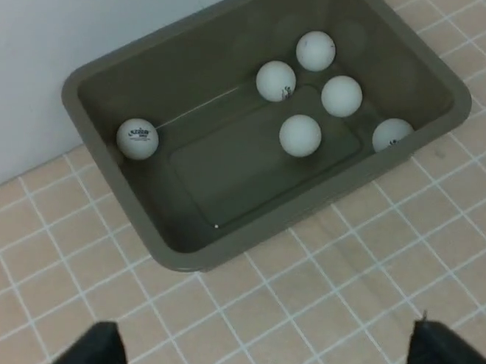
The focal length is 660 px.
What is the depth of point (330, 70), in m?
0.701
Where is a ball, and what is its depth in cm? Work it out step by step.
Location: (301, 136)
Edge pixels: (279, 136), (321, 136)
Size in the image = 321 − 279 = 42 px
Physical size ≈ 4.0 cm
Distance = focal length × physical size ÷ size in the image = 660 × 4.0 ÷ 42 = 62.9 cm
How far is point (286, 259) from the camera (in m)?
0.600
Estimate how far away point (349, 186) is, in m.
0.531
